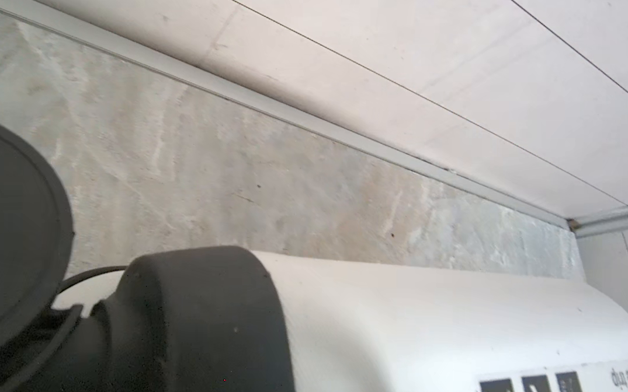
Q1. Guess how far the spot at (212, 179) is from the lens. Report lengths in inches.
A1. 14 inches

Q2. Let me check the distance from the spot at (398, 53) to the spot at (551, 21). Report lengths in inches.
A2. 5 inches

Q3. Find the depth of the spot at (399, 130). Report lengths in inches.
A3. 23 inches

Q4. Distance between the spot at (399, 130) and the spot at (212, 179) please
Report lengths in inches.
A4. 12 inches

